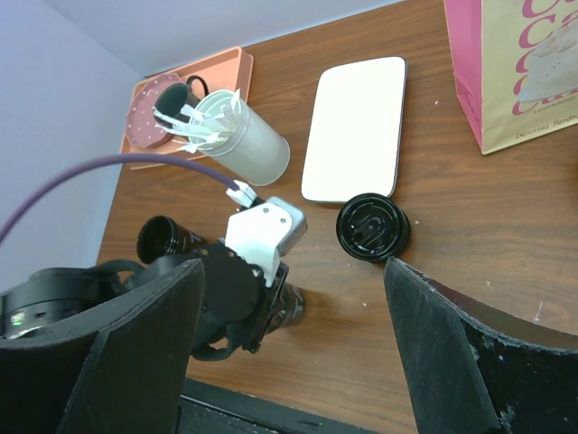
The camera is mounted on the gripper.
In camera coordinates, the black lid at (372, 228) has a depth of 18.6 in.
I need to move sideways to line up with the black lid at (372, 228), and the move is 4.0 in right.
